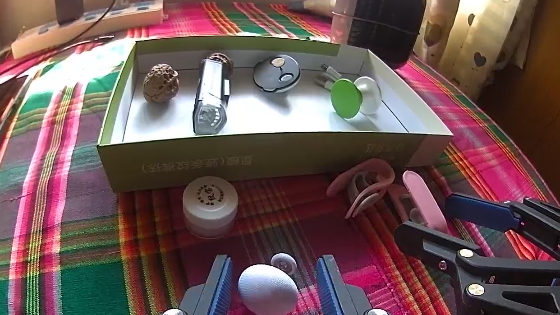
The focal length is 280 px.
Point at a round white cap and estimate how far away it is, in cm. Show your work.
Pixel: (210, 200)
Opposite edges: (210, 176), (210, 237)
Span in the image = 237 - 176 = 61 px
True span: about 3.0 cm
Depth = focal length * true span / span in the image = 280 * 3.0 / 61 = 13.8 cm
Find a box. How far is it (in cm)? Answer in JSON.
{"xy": [293, 132], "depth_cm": 14.0}
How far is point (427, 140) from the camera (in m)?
0.176
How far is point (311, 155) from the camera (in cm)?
15.7
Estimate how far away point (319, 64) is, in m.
0.265
